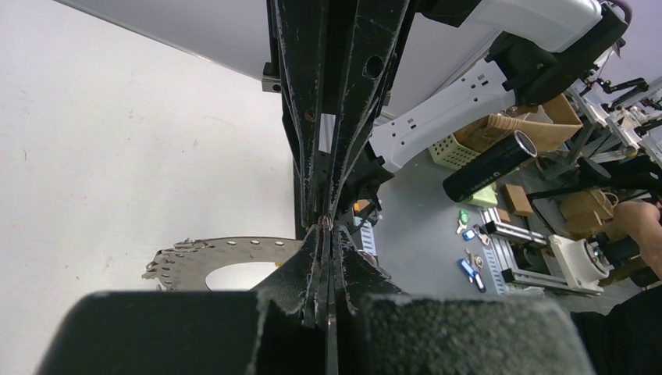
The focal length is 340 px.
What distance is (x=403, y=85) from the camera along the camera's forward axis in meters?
0.800

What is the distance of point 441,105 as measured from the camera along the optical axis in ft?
1.553

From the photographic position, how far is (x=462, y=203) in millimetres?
853

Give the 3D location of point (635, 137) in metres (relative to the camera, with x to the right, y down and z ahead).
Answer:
(2.637, -0.468, 2.937)

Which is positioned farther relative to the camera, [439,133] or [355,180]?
[355,180]

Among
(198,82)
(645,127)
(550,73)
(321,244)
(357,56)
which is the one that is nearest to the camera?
(321,244)

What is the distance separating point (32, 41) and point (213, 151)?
279mm

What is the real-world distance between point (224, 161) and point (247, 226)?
11.6 cm

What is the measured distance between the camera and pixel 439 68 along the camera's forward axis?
76.6cm

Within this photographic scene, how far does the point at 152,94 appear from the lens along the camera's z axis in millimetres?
526

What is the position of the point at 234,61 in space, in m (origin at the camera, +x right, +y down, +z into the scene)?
(-0.196, -0.251, 0.656)

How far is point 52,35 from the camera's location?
0.486 m

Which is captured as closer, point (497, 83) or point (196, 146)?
point (497, 83)

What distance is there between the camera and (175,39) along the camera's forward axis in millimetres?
605

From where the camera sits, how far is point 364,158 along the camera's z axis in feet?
1.686

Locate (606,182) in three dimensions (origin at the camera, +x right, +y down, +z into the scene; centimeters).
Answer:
(235.4, -7.0, 290.1)

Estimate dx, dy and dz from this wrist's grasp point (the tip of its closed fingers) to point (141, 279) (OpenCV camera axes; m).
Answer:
(-0.222, 0.084, 0.239)

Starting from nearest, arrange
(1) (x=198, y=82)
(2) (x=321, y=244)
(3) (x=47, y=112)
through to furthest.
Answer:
(2) (x=321, y=244), (3) (x=47, y=112), (1) (x=198, y=82)

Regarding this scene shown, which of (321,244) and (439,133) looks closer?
(321,244)

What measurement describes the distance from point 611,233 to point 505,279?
411mm

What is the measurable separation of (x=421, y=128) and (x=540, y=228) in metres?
3.131

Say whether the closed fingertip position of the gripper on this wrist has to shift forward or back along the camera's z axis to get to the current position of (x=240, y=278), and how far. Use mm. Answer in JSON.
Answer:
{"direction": "forward", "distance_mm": 302}

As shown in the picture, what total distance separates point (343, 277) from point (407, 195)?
2.231 ft

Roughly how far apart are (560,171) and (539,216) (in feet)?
2.267

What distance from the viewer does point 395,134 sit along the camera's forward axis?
0.505 m

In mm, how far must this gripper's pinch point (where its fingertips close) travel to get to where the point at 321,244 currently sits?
35

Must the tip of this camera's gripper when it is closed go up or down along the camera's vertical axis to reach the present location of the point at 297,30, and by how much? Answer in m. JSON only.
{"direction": "up", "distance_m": 0.087}
